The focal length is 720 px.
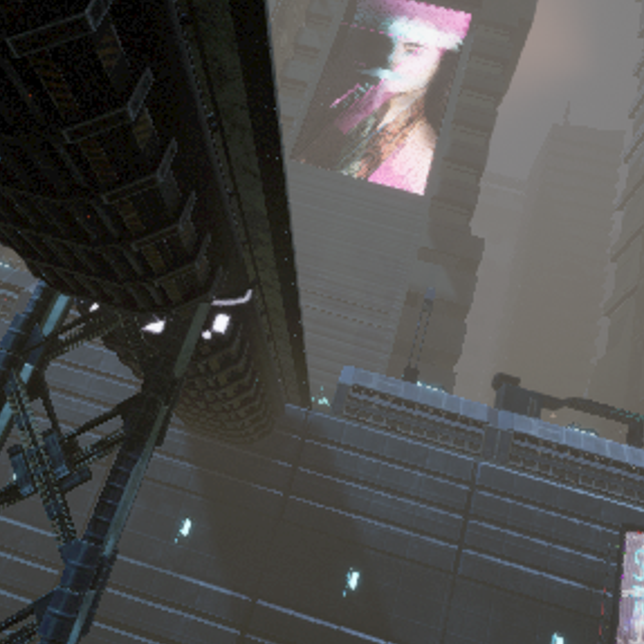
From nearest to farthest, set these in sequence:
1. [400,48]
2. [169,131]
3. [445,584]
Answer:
[169,131]
[445,584]
[400,48]

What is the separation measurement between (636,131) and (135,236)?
7641 centimetres

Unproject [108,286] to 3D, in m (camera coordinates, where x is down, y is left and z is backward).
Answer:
(-0.62, 3.23, -11.16)

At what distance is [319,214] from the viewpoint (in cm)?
4064

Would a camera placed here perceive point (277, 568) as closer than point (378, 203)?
Yes

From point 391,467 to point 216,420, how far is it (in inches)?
283

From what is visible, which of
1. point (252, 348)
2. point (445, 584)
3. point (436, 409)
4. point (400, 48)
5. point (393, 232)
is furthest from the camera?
point (400, 48)

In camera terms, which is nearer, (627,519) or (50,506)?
(50,506)

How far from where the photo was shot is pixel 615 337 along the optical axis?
65642 millimetres

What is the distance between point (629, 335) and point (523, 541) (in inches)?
1602

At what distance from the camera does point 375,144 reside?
63534 mm

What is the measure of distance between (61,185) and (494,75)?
44.5 meters

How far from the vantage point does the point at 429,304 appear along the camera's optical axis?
30.5m

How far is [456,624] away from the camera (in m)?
24.3

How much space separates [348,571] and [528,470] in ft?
23.1

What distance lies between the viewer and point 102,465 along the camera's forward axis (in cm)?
2583

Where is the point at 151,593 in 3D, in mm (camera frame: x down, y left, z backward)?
(8218, 5269, -24569)

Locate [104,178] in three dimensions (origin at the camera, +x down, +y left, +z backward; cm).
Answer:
(-161, 239, -788)

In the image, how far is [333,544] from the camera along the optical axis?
25091mm

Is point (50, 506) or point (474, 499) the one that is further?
point (474, 499)

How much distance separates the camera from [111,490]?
1224 centimetres

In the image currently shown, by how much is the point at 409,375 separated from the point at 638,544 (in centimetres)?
975

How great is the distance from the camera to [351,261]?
3974 cm
